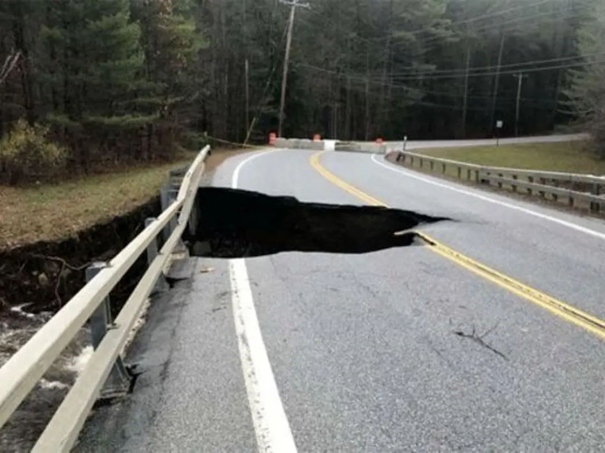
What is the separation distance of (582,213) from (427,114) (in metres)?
63.2

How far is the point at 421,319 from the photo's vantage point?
18.0 feet

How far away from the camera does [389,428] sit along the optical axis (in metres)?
3.51

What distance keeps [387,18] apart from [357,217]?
191 ft

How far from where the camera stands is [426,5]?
63910mm

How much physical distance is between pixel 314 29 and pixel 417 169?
37289mm

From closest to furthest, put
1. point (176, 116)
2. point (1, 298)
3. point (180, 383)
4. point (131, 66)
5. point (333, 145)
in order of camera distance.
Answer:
1. point (180, 383)
2. point (1, 298)
3. point (131, 66)
4. point (176, 116)
5. point (333, 145)

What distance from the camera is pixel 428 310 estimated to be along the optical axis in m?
5.79

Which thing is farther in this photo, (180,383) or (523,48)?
(523,48)

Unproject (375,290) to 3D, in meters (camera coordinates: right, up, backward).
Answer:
(0.78, -0.68, -6.50)

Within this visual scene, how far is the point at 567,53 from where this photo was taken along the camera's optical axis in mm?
78586

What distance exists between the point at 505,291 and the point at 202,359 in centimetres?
348

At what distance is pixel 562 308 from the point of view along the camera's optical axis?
19.2ft

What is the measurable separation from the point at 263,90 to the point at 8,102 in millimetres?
28311

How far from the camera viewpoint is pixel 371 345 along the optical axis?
4830 mm

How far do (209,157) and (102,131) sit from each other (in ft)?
19.4

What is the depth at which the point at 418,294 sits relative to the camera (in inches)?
250

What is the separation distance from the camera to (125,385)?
406 centimetres

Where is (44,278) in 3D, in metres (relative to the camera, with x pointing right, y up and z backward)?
(-4.31, -0.88, -10.16)

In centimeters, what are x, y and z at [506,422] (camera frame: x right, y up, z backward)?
(120, -115, -360)

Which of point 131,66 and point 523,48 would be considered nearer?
point 131,66

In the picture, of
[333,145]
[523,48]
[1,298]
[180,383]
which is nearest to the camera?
[180,383]

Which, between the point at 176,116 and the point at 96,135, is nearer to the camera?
the point at 96,135
